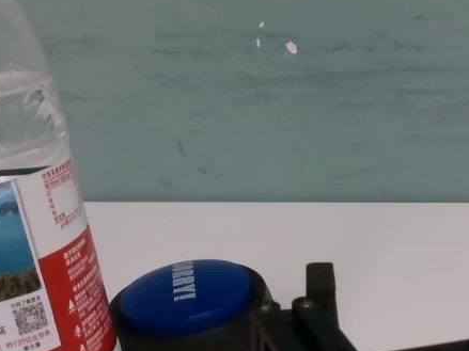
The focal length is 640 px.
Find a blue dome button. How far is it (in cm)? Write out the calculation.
Pixel: (181, 299)
Endpoints: (121, 311), (250, 285)
Size in pixels = sqrt((250 - 121)^2 + (311 - 285)^2) = 132 px
Physical size: about 6.1 cm
Depth = focal length * physical size / size in pixels = 640 * 6.1 / 132 = 29.6 cm
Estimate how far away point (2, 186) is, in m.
0.219
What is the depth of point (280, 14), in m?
0.482
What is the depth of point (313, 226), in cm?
47.5
